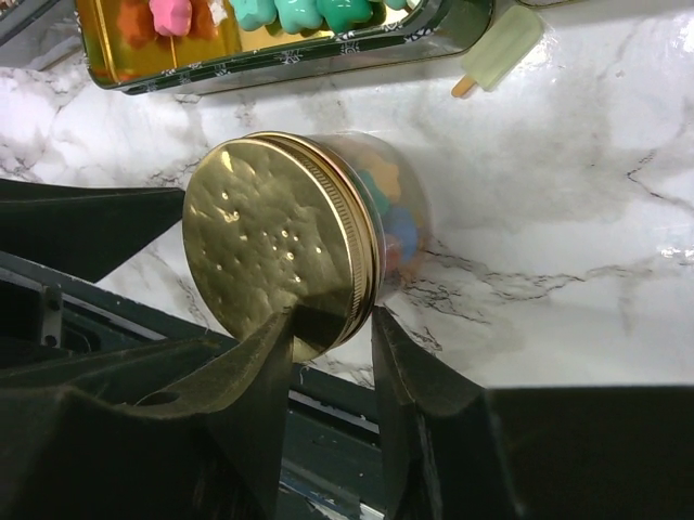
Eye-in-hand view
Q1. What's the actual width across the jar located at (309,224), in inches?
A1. Edge to edge, the jar located at (309,224) spans 3.9 inches.

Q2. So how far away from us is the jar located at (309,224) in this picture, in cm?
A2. The estimated depth of the jar located at (309,224) from the camera is 13.2 centimetres.

